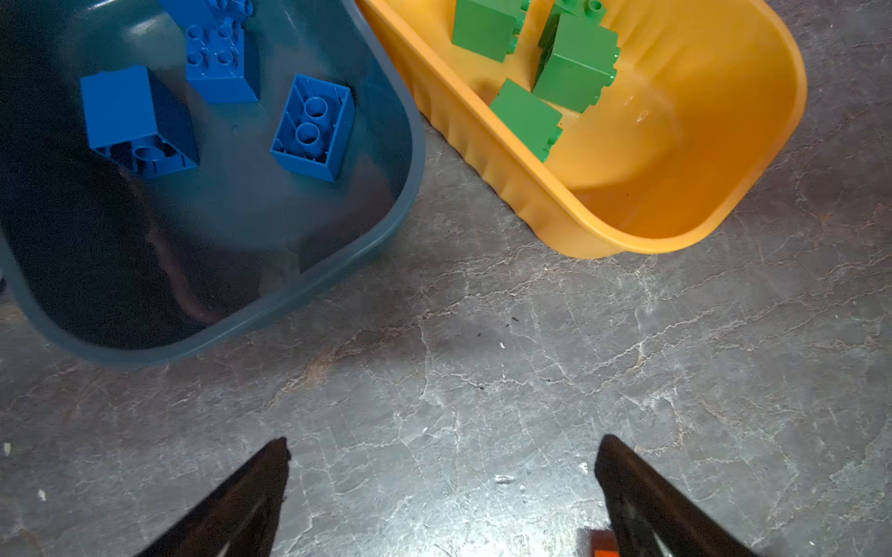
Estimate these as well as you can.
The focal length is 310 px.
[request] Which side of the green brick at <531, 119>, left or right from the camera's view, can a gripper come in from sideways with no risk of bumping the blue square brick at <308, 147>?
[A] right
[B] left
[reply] A
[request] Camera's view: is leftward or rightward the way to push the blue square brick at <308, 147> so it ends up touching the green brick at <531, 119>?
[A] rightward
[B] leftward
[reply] A
